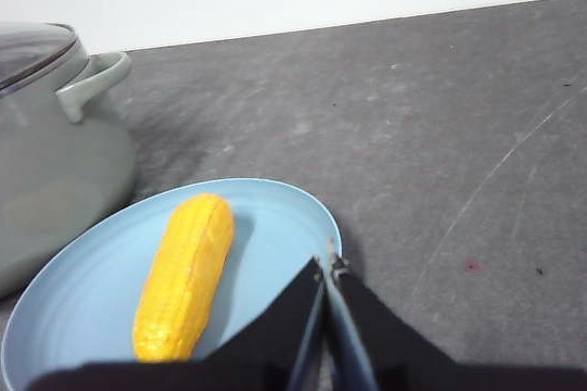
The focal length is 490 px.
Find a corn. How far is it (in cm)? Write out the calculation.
Position in the image: (186, 274)
Edge pixels: (150, 268), (216, 289)
Span in the image = √((216 − 150)² + (289 − 268)²) = 69 px
Physical span ≈ 4.0 cm
Distance = focal length × physical span ÷ span in the image = 490 × 4.0 ÷ 69 = 28.4 cm
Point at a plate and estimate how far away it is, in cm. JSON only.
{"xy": [74, 294], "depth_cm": 31.8}
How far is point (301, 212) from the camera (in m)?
0.345
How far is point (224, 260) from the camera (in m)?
0.319
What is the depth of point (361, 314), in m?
0.095
